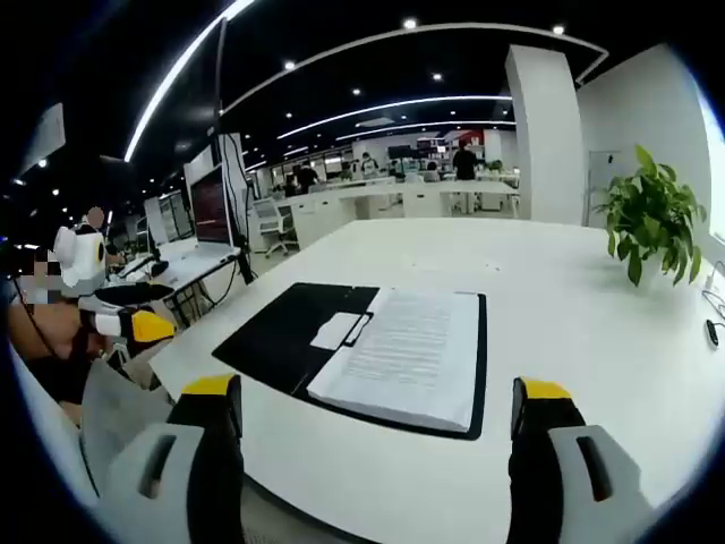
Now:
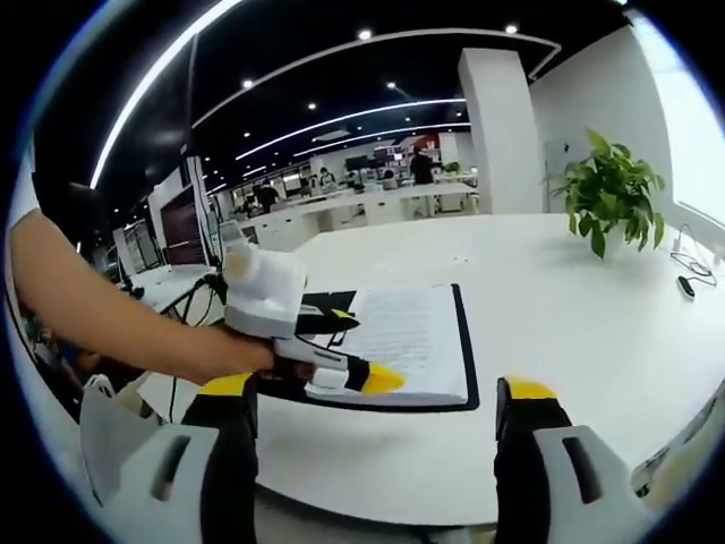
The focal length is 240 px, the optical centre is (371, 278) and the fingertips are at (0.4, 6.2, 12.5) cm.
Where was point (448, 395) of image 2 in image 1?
[450, 422]
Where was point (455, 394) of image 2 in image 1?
[457, 423]
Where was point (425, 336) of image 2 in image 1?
[440, 350]
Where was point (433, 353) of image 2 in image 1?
[444, 370]
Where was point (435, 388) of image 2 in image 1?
[439, 411]
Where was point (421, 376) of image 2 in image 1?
[428, 396]
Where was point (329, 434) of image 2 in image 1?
[329, 439]
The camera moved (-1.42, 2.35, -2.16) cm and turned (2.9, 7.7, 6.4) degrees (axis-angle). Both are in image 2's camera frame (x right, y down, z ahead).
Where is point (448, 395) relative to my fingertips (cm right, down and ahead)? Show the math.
Match in image 1: (450, 422)
Lens distortion: too large to triangulate
Depth by eye ≈ 24.8 cm
Right of the camera ≈ 9.0 cm
Down from the camera ≈ 13.9 cm
Offset = (right, down, depth) - fingertips = (9.0, 13.9, 24.8) - (0.4, 6.2, 12.5) = (8.6, 7.7, 12.3) cm
Would the fingertips close on that exact spot? no
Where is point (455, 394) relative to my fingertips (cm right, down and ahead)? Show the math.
Match in image 1: (457, 423)
Lens distortion: too large to triangulate
Depth by eye ≈ 24.5 cm
Right of the camera ≈ 9.8 cm
Down from the camera ≈ 13.7 cm
Offset = (right, down, depth) - fingertips = (9.8, 13.7, 24.5) - (0.4, 6.2, 12.5) = (9.4, 7.5, 12.0) cm
Would the fingertips close on that exact spot? no
